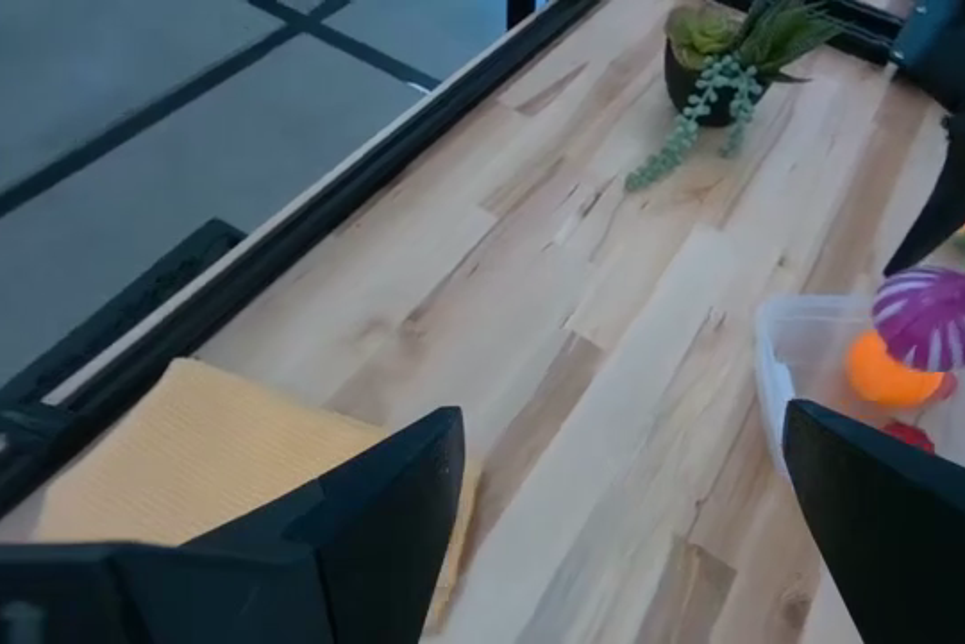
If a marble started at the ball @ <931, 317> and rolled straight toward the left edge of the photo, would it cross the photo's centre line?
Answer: yes
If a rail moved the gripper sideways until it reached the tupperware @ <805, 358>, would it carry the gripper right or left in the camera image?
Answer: right
